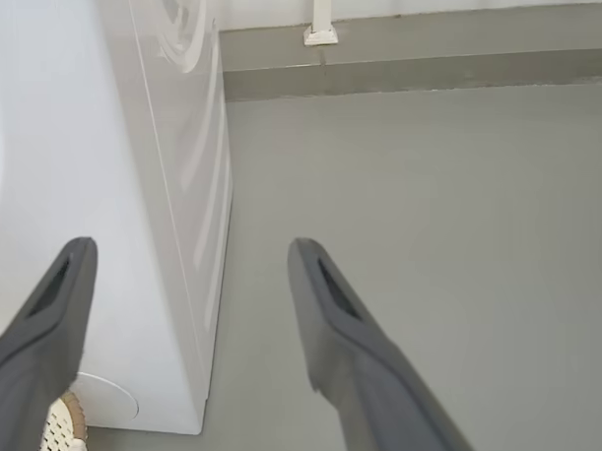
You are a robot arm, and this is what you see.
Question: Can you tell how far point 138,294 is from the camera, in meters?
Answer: 0.332 m

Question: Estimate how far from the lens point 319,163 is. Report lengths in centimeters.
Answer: 85.9 cm

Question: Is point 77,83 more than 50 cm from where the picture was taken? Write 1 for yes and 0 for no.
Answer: 0

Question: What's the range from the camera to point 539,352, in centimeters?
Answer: 60.3 cm

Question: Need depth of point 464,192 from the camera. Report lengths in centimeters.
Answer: 80.6 cm

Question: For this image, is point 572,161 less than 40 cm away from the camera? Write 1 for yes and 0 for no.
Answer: 0

